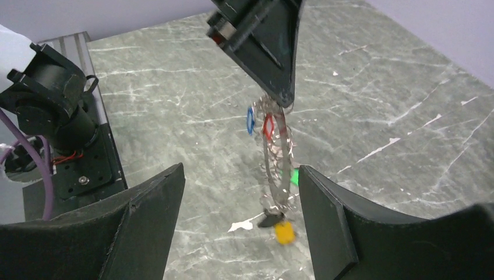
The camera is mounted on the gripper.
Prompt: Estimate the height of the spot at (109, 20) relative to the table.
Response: 2.1 cm.

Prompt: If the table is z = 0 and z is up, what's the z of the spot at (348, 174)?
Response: 0.0 cm.

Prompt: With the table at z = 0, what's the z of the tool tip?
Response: 21.5 cm.

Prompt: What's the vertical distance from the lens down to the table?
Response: 34.9 cm.

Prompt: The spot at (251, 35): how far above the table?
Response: 23.6 cm.

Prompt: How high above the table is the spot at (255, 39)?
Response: 23.3 cm.

